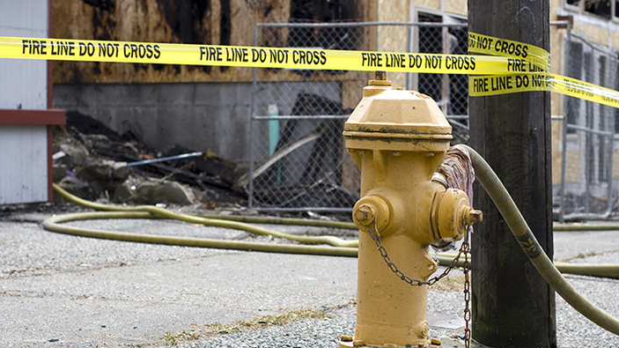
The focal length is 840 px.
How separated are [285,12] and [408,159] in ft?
33.6

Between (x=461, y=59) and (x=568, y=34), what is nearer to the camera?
(x=461, y=59)

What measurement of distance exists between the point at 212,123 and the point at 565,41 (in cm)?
555

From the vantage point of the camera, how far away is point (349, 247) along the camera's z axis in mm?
7098

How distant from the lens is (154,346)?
3.88 meters

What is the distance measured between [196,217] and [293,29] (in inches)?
173

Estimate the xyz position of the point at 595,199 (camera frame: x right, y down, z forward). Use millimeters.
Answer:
(4296, 383, 12583)

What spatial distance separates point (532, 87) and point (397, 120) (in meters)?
1.62

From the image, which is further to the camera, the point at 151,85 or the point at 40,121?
the point at 151,85

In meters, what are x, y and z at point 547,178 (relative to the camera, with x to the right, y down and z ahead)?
(1.17, 0.02, 4.14)

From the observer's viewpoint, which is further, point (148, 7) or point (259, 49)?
point (148, 7)

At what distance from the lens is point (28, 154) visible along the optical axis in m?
10.00

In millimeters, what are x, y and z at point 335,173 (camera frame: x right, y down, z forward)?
(378, -13, 12013)

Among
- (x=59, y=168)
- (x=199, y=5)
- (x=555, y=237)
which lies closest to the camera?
(x=555, y=237)

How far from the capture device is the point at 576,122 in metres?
14.2

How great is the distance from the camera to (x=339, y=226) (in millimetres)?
9223

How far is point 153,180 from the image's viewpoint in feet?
38.4

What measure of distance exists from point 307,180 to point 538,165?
789cm

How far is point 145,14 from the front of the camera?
44.8ft

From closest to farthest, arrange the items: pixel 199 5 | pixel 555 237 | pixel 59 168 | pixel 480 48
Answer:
pixel 480 48 < pixel 555 237 < pixel 59 168 < pixel 199 5

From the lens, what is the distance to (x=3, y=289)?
5.28m

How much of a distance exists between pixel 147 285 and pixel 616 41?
1575cm

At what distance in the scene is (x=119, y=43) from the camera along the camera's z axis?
13.6 ft
